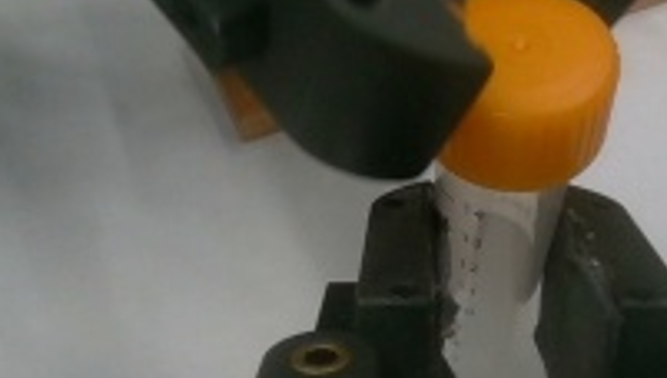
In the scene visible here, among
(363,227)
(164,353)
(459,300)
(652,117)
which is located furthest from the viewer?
(652,117)

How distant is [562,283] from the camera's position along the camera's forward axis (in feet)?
0.283

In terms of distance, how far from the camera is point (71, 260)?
0.849 ft

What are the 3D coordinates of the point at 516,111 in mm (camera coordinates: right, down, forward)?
(19, -8, 72)

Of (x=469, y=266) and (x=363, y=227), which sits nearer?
(x=469, y=266)

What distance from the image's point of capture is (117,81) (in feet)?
1.028

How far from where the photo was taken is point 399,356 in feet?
0.248

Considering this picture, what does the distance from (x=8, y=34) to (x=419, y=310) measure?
1.019ft

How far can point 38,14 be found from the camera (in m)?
0.341

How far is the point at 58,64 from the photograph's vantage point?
0.321m

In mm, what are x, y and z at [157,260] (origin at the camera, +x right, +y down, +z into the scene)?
(-59, 25, 257)

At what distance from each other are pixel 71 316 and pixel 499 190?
0.199 metres

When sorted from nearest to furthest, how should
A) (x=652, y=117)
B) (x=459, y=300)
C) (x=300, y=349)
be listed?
1. (x=300, y=349)
2. (x=459, y=300)
3. (x=652, y=117)

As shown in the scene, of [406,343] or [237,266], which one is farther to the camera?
[237,266]

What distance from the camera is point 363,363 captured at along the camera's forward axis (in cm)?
7.0

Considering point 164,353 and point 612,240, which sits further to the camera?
point 164,353

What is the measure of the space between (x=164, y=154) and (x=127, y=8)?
3.66 inches

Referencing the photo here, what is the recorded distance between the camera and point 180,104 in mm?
304

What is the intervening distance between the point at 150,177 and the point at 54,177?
0.116ft

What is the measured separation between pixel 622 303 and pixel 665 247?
20.0 centimetres

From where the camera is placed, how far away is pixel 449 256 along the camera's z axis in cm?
9.0

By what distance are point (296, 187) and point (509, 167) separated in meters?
0.201

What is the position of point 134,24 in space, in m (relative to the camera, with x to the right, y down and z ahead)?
(-0.087, -0.073, 0.335)
